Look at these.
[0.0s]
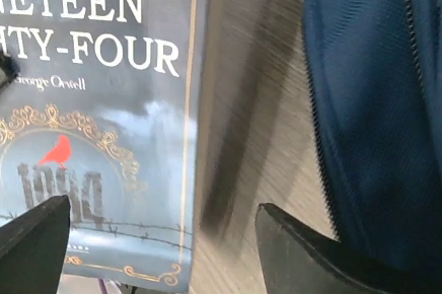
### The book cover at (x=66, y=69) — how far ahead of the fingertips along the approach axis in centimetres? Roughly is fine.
6 centimeters

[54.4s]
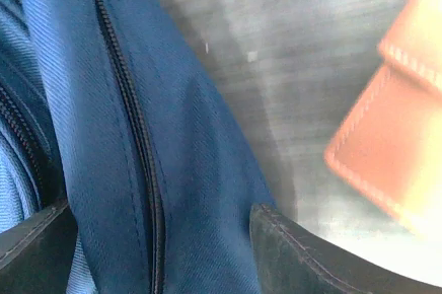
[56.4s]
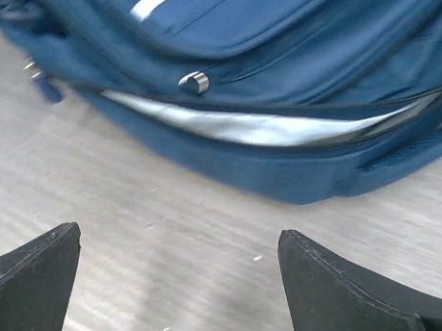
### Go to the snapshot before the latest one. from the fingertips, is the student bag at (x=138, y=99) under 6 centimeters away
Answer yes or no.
yes

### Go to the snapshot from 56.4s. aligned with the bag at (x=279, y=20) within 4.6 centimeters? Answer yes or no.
no

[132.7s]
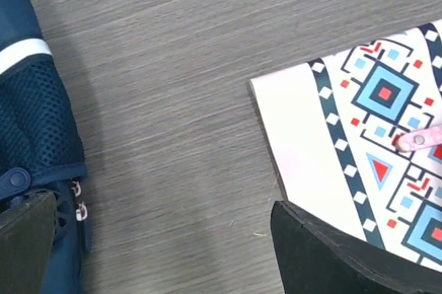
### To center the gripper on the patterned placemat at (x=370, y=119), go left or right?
right

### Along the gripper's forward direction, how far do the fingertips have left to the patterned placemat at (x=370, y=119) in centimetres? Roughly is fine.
11 centimeters

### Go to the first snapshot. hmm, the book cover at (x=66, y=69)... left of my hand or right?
left

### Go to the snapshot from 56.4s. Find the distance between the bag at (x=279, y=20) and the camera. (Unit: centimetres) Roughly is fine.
18 centimeters

